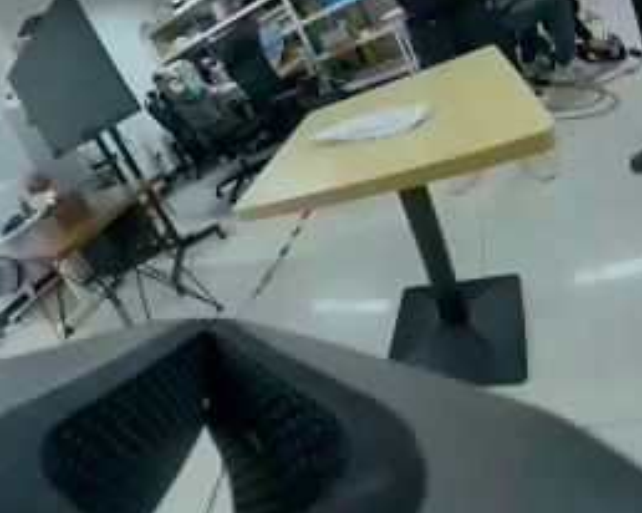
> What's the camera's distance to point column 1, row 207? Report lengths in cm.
That's 168.4 cm.
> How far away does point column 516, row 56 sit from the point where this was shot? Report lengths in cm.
About 140.1 cm.
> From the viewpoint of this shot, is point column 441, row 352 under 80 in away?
yes
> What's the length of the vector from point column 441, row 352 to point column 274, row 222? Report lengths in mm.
1389 mm or so.
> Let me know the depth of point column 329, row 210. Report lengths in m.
I'd estimate 2.184 m.
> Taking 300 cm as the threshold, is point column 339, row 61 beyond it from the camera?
yes
